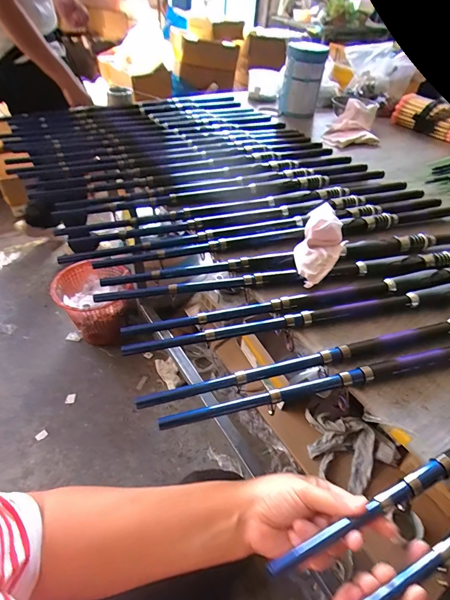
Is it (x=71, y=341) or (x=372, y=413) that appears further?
(x=71, y=341)

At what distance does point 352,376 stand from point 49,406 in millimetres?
1129

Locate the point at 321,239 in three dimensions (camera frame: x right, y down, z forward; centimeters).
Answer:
(15.8, -9.9, 54.6)

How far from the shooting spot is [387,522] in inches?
11.16

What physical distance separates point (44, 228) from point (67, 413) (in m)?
0.973

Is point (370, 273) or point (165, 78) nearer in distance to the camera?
point (370, 273)

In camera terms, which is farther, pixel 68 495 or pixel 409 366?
pixel 409 366

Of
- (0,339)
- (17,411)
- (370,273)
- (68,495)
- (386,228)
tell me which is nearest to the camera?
(68,495)

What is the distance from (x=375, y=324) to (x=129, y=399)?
0.990 metres

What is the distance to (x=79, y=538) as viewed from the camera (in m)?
0.292

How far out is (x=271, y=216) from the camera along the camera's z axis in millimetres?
632

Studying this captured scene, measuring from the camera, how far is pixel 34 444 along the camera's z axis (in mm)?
1075

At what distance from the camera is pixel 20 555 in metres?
0.266

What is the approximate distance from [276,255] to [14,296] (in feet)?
4.573

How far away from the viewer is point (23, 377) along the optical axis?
124.0 cm

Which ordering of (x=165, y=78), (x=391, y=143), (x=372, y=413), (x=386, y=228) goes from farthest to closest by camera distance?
(x=165, y=78)
(x=391, y=143)
(x=386, y=228)
(x=372, y=413)

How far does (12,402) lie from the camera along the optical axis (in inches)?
45.84

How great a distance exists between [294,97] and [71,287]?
1076 mm

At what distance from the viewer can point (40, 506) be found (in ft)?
1.031

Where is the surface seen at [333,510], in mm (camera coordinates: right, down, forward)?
(93, 180, 288)

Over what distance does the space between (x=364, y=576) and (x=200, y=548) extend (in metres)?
0.136

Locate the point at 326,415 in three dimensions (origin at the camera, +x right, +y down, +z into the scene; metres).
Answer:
(0.314, 0.356, 1.038)

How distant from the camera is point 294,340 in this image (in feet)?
1.448
